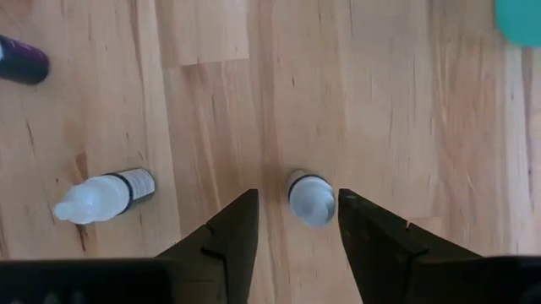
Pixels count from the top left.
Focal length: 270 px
Which is the far one, the table seen at (406, 100) or the white-capped food coloring bottle seen at (310, 197)? Answer in a sentence.
Answer:
When the table seen at (406, 100) and the white-capped food coloring bottle seen at (310, 197) are compared by camera distance, the farther is the table.
distance camera the spot at (505, 143)
Report lengths in millimetres. Answer in a sentence.
Answer:
The camera is separated from the spot at (505, 143) by 136 millimeters.
Which of the spot at (106, 86) or the spot at (410, 248) is the shorter distance from the camera? Answer in a sentence.
Answer:
When the spot at (106, 86) and the spot at (410, 248) are compared by distance to the camera, the closer is the spot at (410, 248).
The spot at (448, 42) is how far from the camera, in millimetres? Answer in a sentence.
Answer:
The depth of the spot at (448, 42) is 134 millimeters.
How far does the camera sit from the spot at (199, 74), in millimetres? Answer in a sentence.
Answer:
The range from the camera to the spot at (199, 74) is 136 millimeters.
